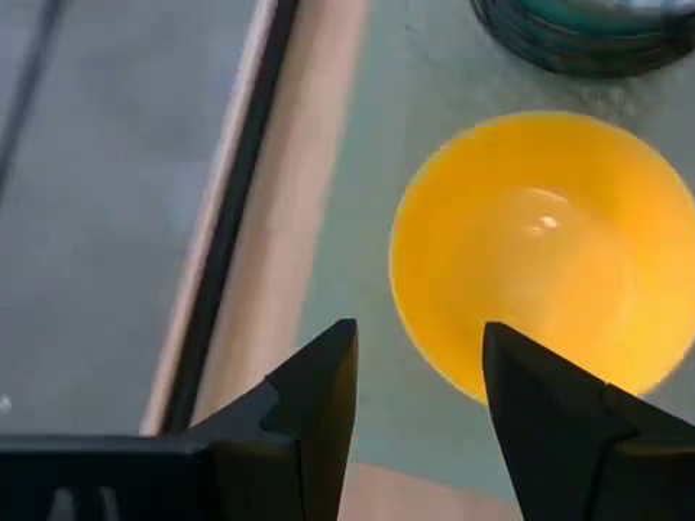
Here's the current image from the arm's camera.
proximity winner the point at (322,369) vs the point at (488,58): the point at (322,369)
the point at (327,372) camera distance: 0.08 m
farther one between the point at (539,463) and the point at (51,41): the point at (51,41)
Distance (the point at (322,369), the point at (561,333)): 0.16 m
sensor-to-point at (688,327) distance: 0.17 m
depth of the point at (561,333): 0.20 m
